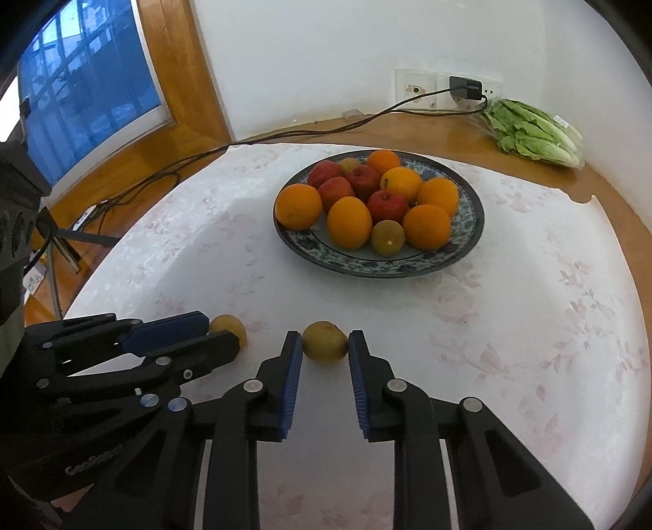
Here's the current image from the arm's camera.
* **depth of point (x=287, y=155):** 32 centimetres.
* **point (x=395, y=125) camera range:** 36 centimetres.
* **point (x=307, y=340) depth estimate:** 12 centimetres.
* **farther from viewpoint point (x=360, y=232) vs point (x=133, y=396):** Point (x=360, y=232).
